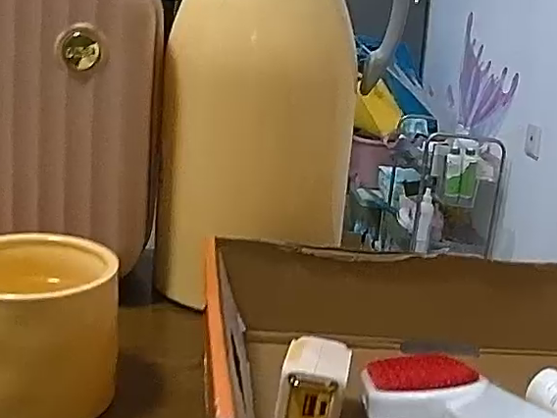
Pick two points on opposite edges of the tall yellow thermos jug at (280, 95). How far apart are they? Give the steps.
Physical span ≈ 13.3 cm
Edge pixels: (164, 76), (353, 107)
Apparent span = √((353 - 164)² + (107 - 76)²) = 192 px
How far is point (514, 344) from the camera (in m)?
0.481
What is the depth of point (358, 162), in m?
2.740
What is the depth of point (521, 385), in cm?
44.1
